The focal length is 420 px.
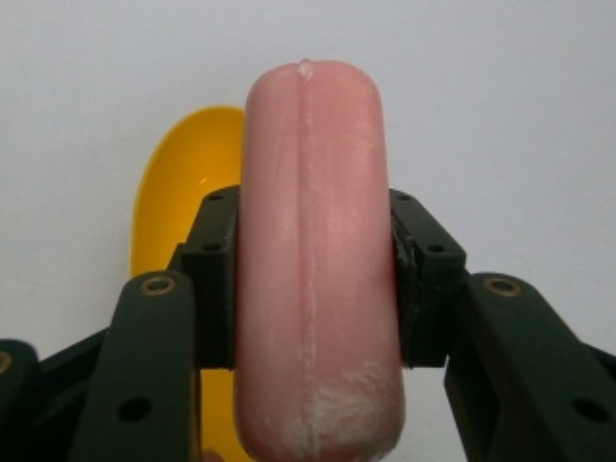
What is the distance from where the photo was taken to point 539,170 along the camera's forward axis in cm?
23.5

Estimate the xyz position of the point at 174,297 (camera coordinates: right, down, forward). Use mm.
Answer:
(-24, 12, 73)

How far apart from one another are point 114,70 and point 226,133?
4.07 inches

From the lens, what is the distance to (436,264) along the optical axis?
0.258 feet

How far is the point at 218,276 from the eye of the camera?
7.9 centimetres

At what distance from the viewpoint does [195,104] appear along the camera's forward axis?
0.216 metres

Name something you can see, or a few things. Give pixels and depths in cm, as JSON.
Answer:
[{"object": "yellow dish", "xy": [185, 181], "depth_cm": 15.8}]

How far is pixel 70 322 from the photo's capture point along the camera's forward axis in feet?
0.563

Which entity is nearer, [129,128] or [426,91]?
[129,128]

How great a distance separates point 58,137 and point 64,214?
4.2 centimetres

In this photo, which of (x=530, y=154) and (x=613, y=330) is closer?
(x=613, y=330)

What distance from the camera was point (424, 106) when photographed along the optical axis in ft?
0.782

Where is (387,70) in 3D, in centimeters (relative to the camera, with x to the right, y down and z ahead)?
(4.5, -9.2, 24.3)

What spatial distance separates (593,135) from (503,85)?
2.27 inches

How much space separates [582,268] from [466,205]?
2.55 inches

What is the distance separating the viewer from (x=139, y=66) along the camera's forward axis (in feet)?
0.719

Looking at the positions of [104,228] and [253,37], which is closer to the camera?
[104,228]

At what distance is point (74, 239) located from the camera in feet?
0.601
